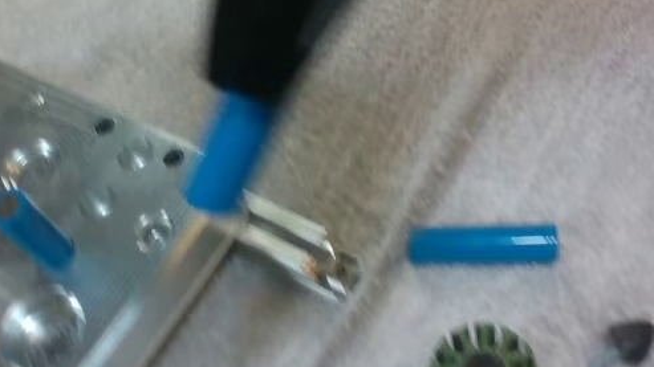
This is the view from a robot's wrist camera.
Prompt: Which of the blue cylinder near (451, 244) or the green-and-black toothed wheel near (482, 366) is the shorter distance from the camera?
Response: the green-and-black toothed wheel

